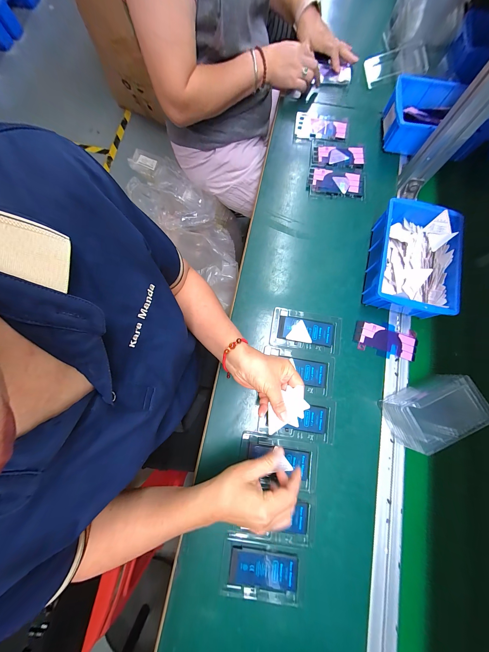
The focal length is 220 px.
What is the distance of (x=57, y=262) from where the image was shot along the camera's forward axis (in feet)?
0.533

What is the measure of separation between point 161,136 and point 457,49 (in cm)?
151.8

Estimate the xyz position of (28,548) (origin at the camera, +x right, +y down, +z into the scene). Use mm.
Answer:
(-173, 178, 175)

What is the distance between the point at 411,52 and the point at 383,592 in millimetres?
1085

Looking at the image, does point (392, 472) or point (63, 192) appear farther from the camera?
point (392, 472)

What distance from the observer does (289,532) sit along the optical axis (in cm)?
33.9

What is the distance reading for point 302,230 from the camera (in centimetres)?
46.4

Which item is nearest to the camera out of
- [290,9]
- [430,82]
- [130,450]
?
[130,450]

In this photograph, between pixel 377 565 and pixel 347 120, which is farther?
pixel 347 120

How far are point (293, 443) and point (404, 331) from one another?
29.6cm

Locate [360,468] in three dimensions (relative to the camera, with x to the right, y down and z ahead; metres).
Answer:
(0.199, 0.245, 0.375)

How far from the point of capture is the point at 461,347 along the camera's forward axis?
635 mm

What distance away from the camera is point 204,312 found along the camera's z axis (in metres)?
0.372

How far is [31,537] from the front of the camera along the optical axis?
0.177 m

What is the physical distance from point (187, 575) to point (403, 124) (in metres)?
0.902

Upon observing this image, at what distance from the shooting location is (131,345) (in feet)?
0.762

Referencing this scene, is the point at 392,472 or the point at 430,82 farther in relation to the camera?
the point at 430,82

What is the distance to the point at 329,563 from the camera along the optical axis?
343 millimetres

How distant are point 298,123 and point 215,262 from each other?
0.395 meters

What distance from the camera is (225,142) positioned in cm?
62.9

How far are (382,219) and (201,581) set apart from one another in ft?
2.289

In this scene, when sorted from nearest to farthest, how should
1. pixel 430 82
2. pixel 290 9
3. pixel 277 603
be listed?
pixel 277 603, pixel 430 82, pixel 290 9

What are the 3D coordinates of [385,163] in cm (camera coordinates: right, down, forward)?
(32.1, -37.1, 50.0)
